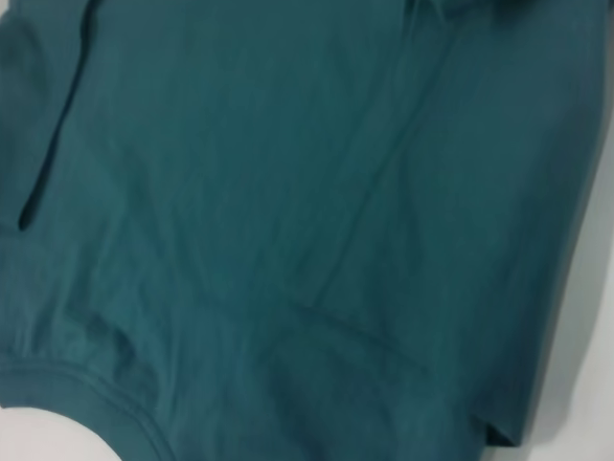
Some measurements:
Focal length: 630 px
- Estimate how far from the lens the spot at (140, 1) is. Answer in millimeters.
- Approx. 409 mm
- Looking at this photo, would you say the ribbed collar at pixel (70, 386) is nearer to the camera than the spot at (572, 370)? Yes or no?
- No
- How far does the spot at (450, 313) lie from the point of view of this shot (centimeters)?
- Approx. 24.5 cm
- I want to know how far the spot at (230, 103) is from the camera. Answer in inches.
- Approx. 13.5 in
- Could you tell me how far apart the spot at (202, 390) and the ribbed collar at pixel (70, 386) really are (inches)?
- Approx. 4.1 in
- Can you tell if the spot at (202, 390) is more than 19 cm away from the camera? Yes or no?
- Yes
